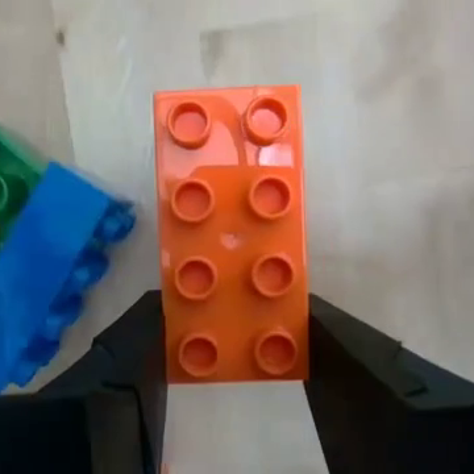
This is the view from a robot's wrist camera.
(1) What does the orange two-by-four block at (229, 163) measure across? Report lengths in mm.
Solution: 31 millimeters
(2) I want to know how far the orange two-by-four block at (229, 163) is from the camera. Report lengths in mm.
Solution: 90 millimeters
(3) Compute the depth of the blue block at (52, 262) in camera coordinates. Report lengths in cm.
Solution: 11 centimeters
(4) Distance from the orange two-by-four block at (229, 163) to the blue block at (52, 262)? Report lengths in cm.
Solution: 5 centimeters
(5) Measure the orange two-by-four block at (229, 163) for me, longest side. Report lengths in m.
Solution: 0.06 meters
